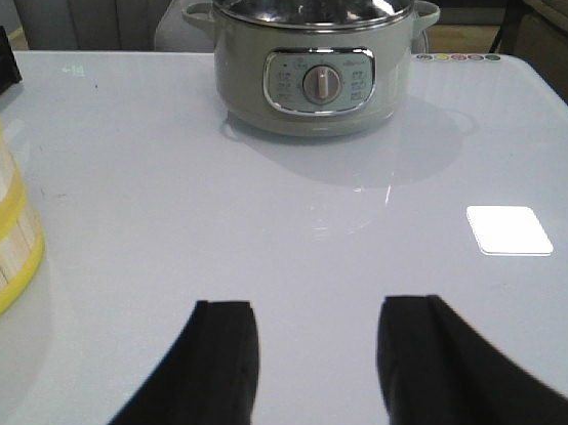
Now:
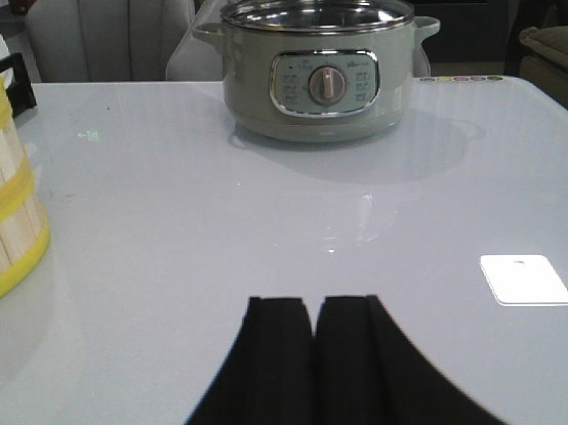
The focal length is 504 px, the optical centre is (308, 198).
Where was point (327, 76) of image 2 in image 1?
[322, 75]
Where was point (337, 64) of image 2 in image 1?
[333, 63]
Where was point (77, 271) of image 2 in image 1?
[73, 286]
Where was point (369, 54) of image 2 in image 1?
[366, 53]
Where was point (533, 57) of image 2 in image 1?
[534, 17]
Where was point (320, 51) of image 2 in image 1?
[315, 50]
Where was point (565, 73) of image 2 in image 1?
[565, 37]
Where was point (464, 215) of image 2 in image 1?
[454, 226]
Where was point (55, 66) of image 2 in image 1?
[38, 15]
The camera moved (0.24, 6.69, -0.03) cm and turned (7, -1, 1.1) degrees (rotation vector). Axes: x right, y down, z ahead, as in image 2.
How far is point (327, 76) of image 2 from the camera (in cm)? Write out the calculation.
In image 1: (322, 75)
Lens distortion: small
Without the rotation = (322, 75) rotated by (-7, 1, -1.1) degrees = (329, 138)
Disparity in y = 138 - 76 = 62 px
Pixels from centre = 138 - 198 = -60 px
Depth = (focal length · move down - pixels from centre · move ahead) / disparity = (504 · 6.69 - (-60) · (-0.03)) / 62 = (3371.76 - 1.8) / 62 = 3369.96 / 62 = 54.4 cm
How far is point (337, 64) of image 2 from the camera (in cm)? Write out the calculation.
In image 1: (333, 63)
Lens distortion: small
Without the rotation = (333, 63) rotated by (-7, 1, -1.1) degrees = (339, 127)
Disparity in y = 127 - 64 = 63 px
Pixels from centre = 127 - 198 = -71 px
Depth = (focal length · move down - pixels from centre · move ahead) / disparity = (504 · 6.69 - (-71) · (-0.03)) / 63 = (3371.76 - 2.13) / 63 = 3369.63 / 63 = 53.5 cm
